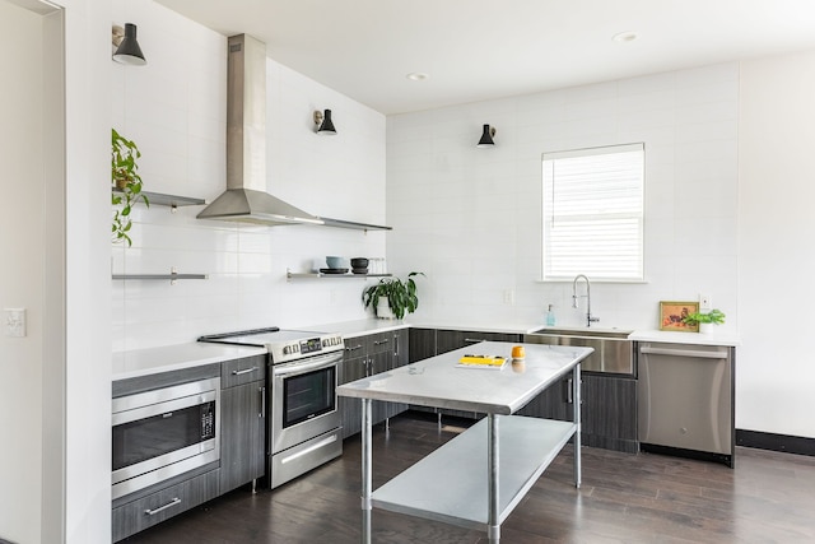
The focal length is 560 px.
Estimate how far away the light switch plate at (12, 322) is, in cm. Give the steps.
Endpoints: (14, 308), (14, 337)
True span ≈ 13.5 cm
Span in pixels = 337 − 308 = 29 px
Depth = focal length × true span / span in pixels = 560 × 13.5 / 29 = 260.7 cm
